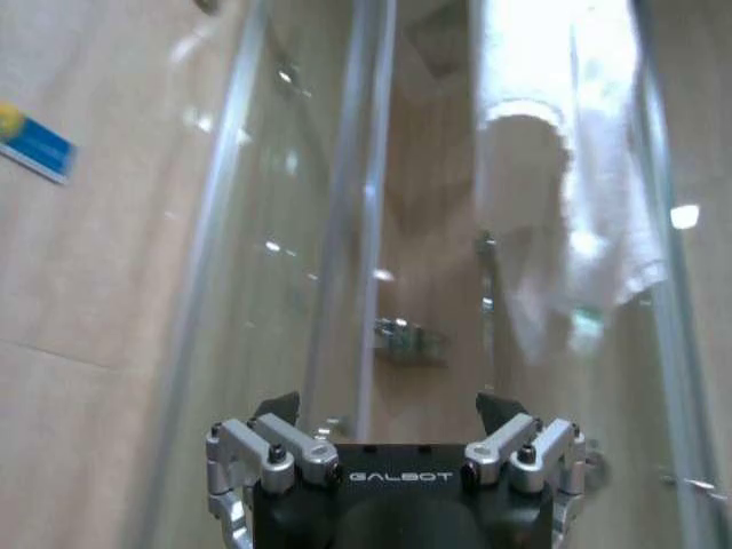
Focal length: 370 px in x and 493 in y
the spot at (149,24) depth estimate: 78.6 centimeters
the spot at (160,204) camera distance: 77.0 centimeters
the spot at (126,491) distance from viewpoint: 66.4 centimeters
